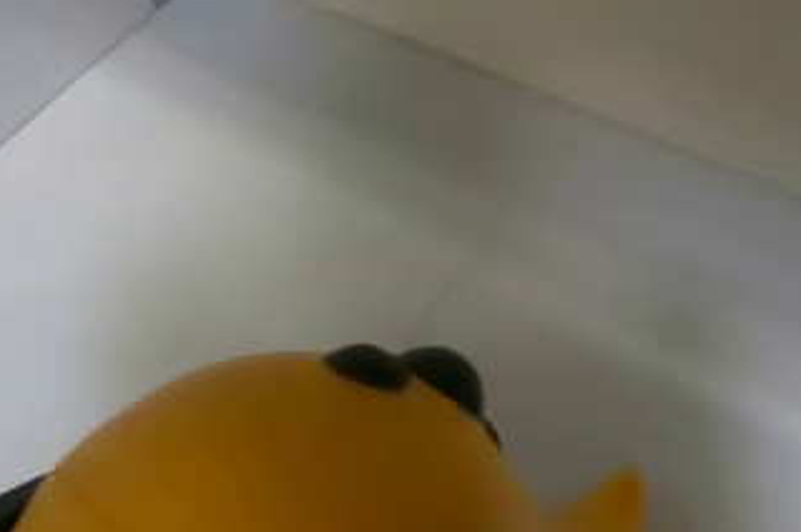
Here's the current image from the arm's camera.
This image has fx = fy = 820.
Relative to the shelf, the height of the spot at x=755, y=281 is 0 in.
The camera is 8 in above the shelf.
